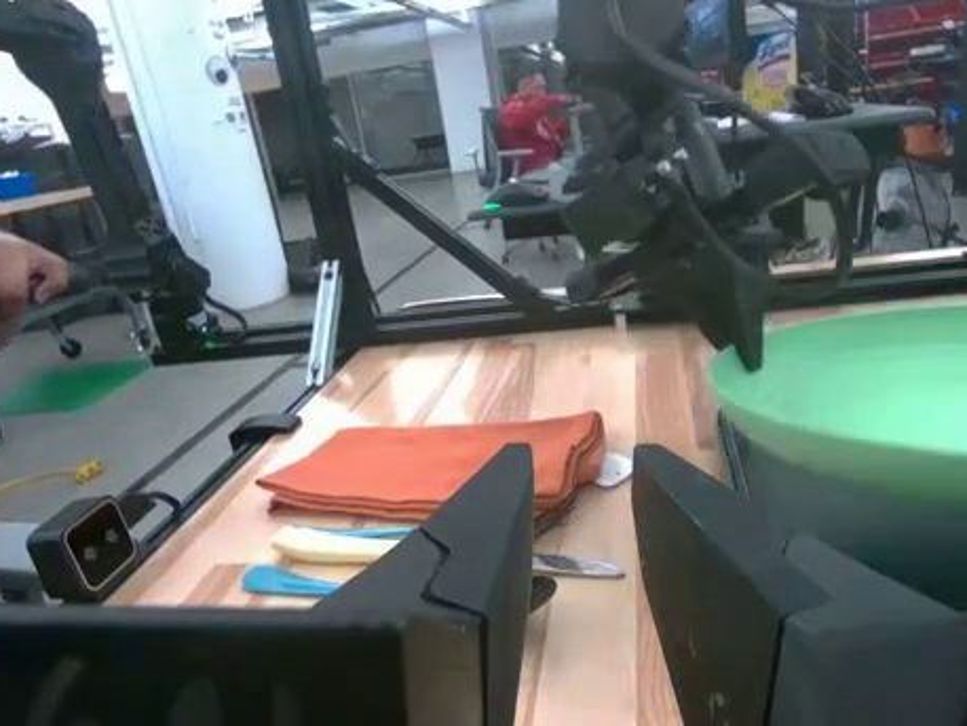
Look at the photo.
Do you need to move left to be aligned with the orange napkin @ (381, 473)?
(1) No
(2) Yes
2

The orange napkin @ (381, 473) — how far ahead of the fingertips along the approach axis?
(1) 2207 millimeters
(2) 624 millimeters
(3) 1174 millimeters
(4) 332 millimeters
4

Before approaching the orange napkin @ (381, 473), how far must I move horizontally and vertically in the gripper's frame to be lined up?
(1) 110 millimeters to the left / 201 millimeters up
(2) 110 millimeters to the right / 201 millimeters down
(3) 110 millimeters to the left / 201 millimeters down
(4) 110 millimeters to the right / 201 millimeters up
3

